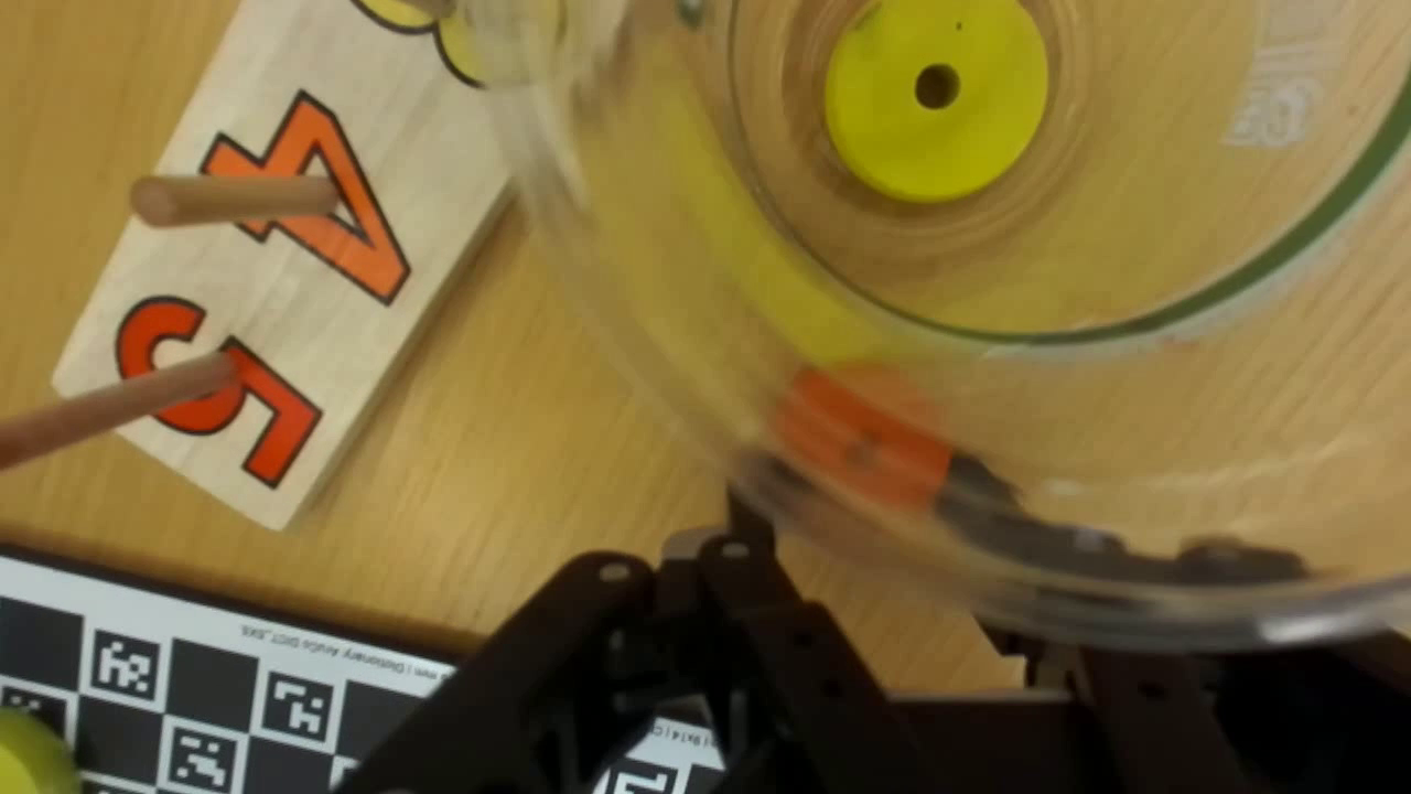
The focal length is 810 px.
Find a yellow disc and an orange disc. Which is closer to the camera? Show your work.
Yellow disc: pixel (959, 133), depth ≈ 13.9 cm
Orange disc: pixel (865, 425), depth ≈ 16.4 cm
Compare the depths: 13.9 < 16.4
Closer to the camera: yellow disc
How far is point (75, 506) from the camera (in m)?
0.18
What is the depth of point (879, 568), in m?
0.17
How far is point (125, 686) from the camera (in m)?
0.18
